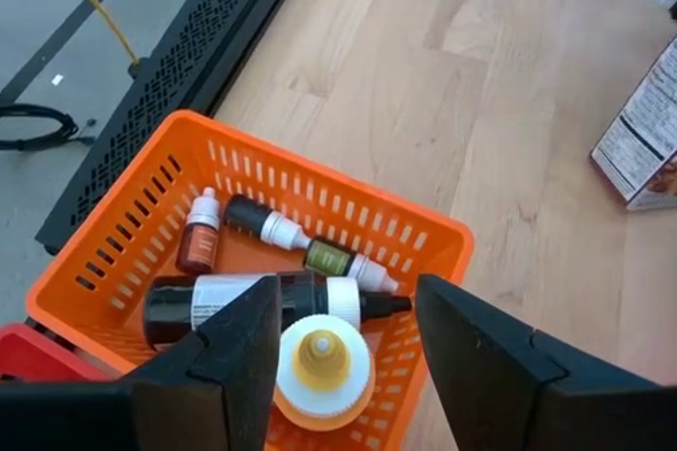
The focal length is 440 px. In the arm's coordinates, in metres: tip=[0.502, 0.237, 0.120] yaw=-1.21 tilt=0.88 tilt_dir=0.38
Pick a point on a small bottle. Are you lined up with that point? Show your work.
Small bottle: at (199, 244)
Going straight down, the gripper lands at: (343, 311)
Error right in the picture ≈ -0.066 m
Error up in the picture ≈ 0.059 m
Picture right, in the arm's axes = (cos(yaw), sin(yaw)) = (cos(-1.21), sin(-1.21)) = (0.353, -0.936)
Picture up, in the arm's axes = (-sin(yaw), cos(yaw)) = (0.936, 0.353)
Move = error right * picture right + error up * picture up = -0.066 * (0.353, -0.936) + 0.059 * (0.936, 0.353) = (0.032, 0.083) m
Target = tip + move = (0.502, 0.237) + (0.032, 0.083) = (0.534, 0.320) m
Length of the move = sqrt(0.032^2 + 0.083^2) = 0.089 m
Lined up (within 0.02 m)? 0.089 >= 0.02, so no
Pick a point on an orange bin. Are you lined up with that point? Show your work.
Orange bin: at (199, 155)
Going straight down, the gripper lands at: (343, 311)
Error right in the picture ≈ -0.067 m
Error up in the picture ≈ 0.102 m
Picture right, in the arm's axes = (cos(yaw), sin(yaw)) = (cos(-1.21), sin(-1.21)) = (0.353, -0.936)
Picture up, in the arm's axes = (-sin(yaw), cos(yaw)) = (0.936, 0.353)
Move = error right * picture right + error up * picture up = -0.067 * (0.353, -0.936) + 0.102 * (0.936, 0.353) = (0.072, 0.099) m
Target = tip + move = (0.502, 0.237) + (0.072, 0.099) = (0.574, 0.336) m
Length of the move = sqrt(0.072^2 + 0.099^2) = 0.122 m
Lined up (within 0.02 m)? 0.122 >= 0.02, so no
